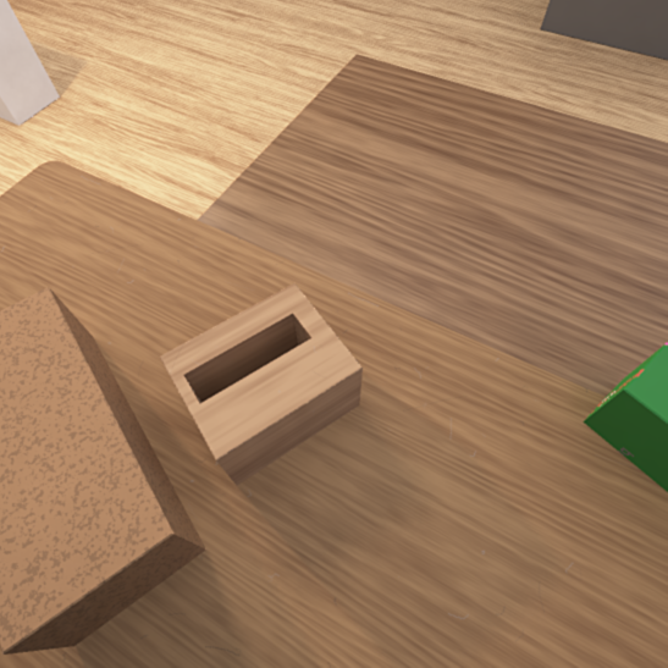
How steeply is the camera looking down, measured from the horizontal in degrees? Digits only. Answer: 60
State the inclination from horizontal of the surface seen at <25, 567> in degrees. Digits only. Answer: 0
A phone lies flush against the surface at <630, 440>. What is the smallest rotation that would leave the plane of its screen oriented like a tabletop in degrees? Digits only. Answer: 90
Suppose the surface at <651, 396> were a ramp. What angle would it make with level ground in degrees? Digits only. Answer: 0
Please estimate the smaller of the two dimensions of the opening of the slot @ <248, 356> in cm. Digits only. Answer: 2
